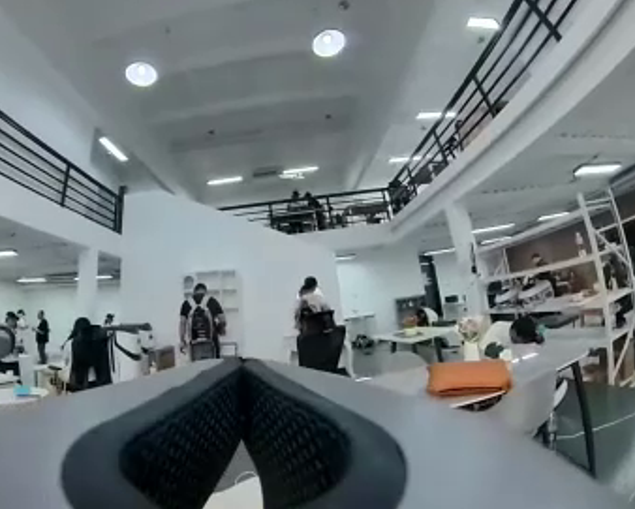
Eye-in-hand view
| the spot at pixel (431, 162) depth estimate (feet) | 16.8 |
| distance camera to the spot at pixel (177, 59) (feet) | 13.9 |
| the spot at pixel (130, 104)–the spot at pixel (431, 162) distance (feet) | 21.2 |
| the spot at pixel (2, 295) depth value (feet) | 16.7 |
| the spot at pixel (316, 100) camera depth (feet) | 20.8 |
| distance camera to the spot at pixel (109, 0) (feet) | 8.4 |
| estimated depth of the spot at pixel (209, 68) (feet) | 15.4 |
| direct distance the spot at pixel (2, 295)–the spot at pixel (177, 59) (feet) | 27.2 |
